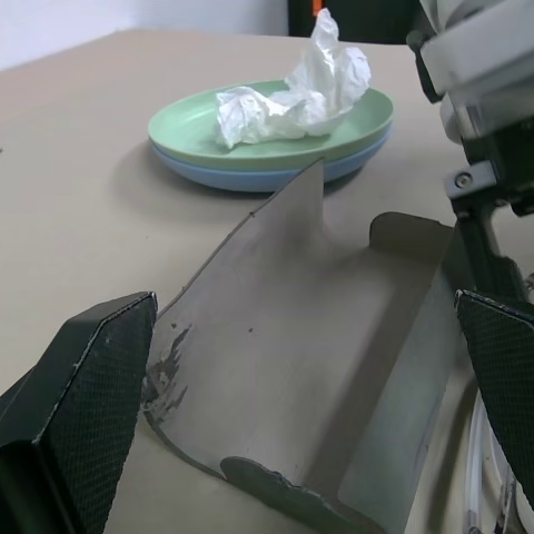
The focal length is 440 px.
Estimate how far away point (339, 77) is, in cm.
29.6
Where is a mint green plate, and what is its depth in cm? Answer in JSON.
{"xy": [183, 128], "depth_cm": 33.9}
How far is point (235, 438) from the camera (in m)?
0.158
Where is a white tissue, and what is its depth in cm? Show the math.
Pixel: (330, 78)
Edges: (229, 149), (354, 48)
Size in the image = √((354 - 229)² + (149 - 48)²) = 161 px
True size ≈ 10.9 cm
Depth = focal length × true size / size in the image = 440 × 10.9 / 161 = 29.8 cm
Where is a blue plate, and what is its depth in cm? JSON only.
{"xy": [231, 180], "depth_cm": 26.7}
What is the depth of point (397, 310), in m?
0.205
